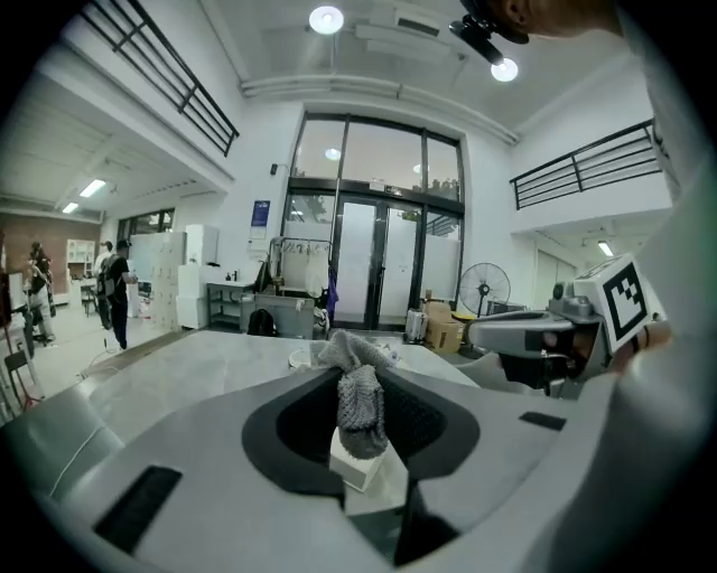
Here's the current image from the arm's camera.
[request] Pick the farther one: the surface at 452,384 or the surface at 232,253.
[reply] The surface at 232,253.
[request] Which one's further back, the surface at 446,253 or the surface at 329,276?
[reply] The surface at 446,253.
[request] How far is the surface at 332,291 from me, looking through this camera? A rough figure will do.
[reply] 2.6 m.
[request] How far away does the surface at 199,246 sit from the point where this was shot? A rough figure will do.
[reply] 2.1 m.
[request] Camera distance of the surface at 280,356? A rough figure will do.
[reply] 0.6 m.
[request] Can you estimate how far the surface at 199,246 is from the surface at 446,253? A rough figure will do.
[reply] 4.4 m.
[request] Let me check the distance from the surface at 232,253 to the surface at 332,291. A rough figure will do.
[reply] 1.8 m.
